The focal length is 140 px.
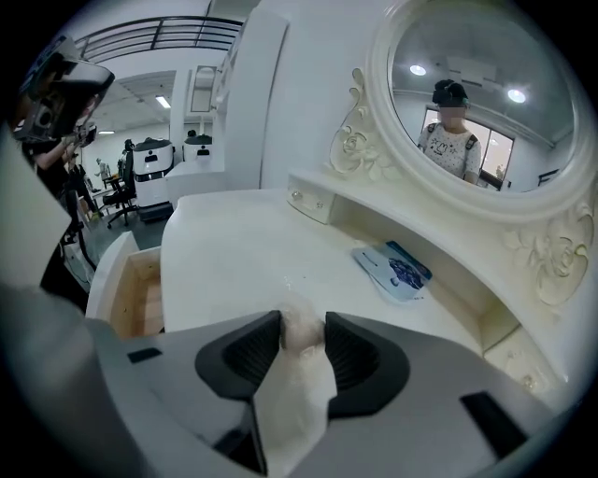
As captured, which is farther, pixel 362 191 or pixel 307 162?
pixel 307 162

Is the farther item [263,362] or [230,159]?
[230,159]

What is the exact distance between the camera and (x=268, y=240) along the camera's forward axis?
23.3cm

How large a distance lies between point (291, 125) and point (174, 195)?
76.2cm

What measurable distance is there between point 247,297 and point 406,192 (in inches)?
13.06

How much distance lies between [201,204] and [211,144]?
73.13 inches

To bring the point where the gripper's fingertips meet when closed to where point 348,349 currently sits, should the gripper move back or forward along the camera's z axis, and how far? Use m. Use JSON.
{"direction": "back", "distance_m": 0.035}

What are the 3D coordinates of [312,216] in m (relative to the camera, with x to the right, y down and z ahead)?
(0.027, -0.059, 0.322)

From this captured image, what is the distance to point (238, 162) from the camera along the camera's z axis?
790mm

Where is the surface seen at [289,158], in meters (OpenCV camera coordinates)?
(-0.056, -0.403, 0.622)

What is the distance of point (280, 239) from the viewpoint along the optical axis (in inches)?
9.45

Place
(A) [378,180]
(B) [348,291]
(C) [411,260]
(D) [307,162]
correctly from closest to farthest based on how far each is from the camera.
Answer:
(B) [348,291]
(C) [411,260]
(A) [378,180]
(D) [307,162]

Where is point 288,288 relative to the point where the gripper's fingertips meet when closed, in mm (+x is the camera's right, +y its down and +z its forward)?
(-8, 2, 54)

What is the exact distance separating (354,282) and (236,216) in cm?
26.0

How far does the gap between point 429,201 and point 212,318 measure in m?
0.371

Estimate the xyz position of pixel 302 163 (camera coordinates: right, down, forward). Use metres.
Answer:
(0.006, -0.329, 0.551)

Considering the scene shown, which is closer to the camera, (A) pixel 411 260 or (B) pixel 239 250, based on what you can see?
(B) pixel 239 250

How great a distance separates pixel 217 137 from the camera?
1.059 m

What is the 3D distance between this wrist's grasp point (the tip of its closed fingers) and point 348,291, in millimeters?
92

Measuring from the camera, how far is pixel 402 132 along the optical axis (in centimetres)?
21.0

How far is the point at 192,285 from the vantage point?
0.136m

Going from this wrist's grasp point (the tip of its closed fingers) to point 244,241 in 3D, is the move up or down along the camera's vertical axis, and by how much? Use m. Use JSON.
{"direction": "up", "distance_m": 0.054}

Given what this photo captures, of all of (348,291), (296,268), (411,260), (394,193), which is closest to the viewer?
(348,291)

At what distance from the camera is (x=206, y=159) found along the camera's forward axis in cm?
148.5

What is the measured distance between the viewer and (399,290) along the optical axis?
172 millimetres

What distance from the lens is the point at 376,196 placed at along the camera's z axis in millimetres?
273

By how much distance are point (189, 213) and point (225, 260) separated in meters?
0.194
